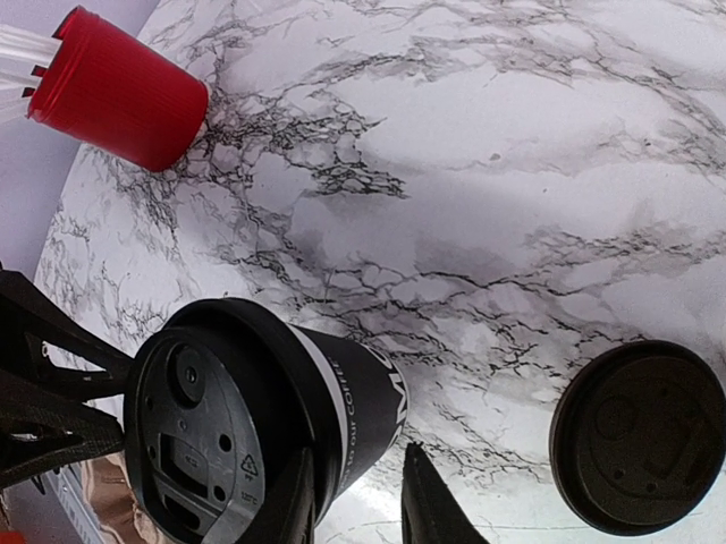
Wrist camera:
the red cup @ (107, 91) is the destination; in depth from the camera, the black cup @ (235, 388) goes farther
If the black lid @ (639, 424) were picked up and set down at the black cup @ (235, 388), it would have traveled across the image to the left.
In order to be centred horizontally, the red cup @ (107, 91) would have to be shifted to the right.
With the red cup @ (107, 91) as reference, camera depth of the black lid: closer.
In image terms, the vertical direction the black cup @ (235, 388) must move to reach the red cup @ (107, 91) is up.
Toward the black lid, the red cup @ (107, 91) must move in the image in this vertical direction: down.
